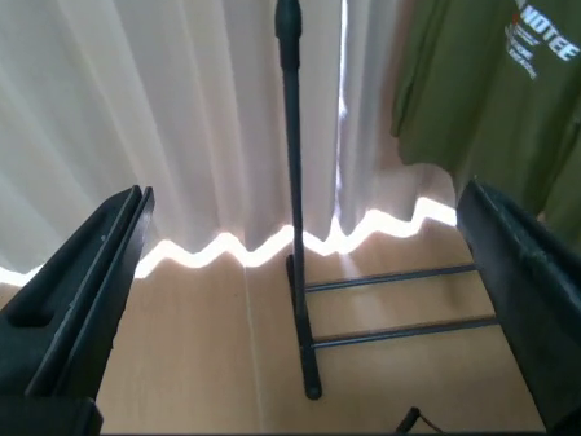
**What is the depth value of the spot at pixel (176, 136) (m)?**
0.925 m.

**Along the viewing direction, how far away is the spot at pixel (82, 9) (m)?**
0.698 m.

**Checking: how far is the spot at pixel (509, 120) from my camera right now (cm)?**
That's 61.6 cm.

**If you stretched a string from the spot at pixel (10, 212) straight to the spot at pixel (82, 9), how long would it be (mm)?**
Around 592 mm.

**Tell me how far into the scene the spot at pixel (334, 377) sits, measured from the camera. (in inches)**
Roughly 40.9 in.

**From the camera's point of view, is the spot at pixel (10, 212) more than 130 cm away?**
no

